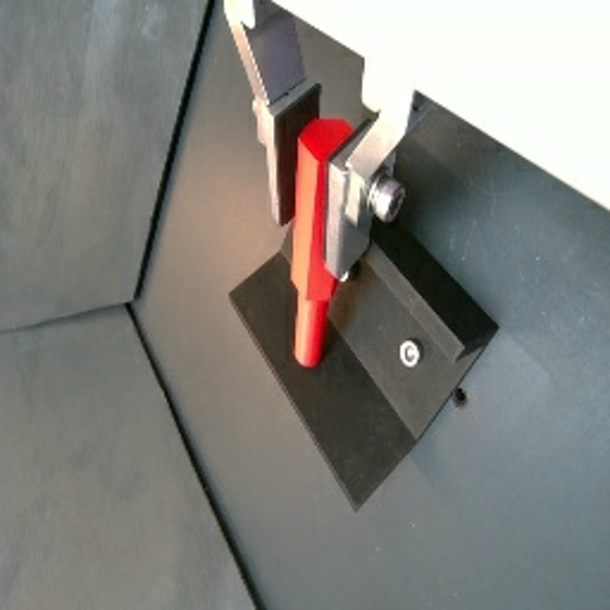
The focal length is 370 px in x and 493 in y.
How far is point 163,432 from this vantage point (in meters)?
0.343

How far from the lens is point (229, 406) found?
300 millimetres

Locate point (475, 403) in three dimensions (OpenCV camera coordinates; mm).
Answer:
(83, 35, 174)

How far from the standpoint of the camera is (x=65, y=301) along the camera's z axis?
39.4 cm

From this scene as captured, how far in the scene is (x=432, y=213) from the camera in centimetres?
18.3

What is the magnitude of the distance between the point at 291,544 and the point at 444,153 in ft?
0.697

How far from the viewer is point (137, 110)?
1.026 ft

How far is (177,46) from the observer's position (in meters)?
0.292

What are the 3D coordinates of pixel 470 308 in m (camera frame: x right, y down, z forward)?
(0.075, 0.001, 0.162)

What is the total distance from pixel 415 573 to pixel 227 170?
9.30 inches

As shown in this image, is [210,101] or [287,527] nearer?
[287,527]

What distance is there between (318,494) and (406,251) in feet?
0.456

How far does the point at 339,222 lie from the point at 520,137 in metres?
0.069

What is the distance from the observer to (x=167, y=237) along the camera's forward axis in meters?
0.347

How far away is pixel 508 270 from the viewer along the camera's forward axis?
0.532 feet

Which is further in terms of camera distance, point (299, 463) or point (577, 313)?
point (299, 463)

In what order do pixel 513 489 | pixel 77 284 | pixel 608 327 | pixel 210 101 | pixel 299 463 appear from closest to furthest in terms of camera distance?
pixel 608 327, pixel 513 489, pixel 299 463, pixel 210 101, pixel 77 284

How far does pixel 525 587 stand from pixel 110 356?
371 mm

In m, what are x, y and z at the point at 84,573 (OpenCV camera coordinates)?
(-0.177, 0.167, 0.305)

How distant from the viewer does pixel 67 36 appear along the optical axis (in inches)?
11.53

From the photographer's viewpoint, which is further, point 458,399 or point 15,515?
point 15,515

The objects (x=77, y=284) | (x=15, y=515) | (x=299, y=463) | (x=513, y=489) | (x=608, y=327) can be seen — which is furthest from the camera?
(x=77, y=284)

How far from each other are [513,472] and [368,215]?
116mm
